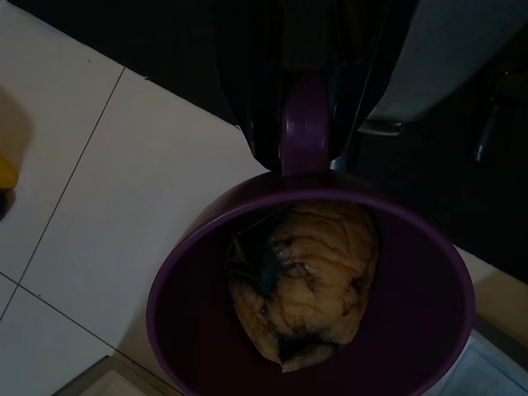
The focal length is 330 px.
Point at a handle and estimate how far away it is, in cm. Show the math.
Position in the image: (305, 110)
Edges: (304, 75), (304, 173)
Apparent span = 173 - 75 = 98 px
Actual span ≈ 2.3 cm
Depth = focal length · actual span / apparent span = 330 · 2.3 / 98 = 7.7 cm
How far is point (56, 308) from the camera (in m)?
0.762
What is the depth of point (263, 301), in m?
0.136
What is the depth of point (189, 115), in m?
0.695
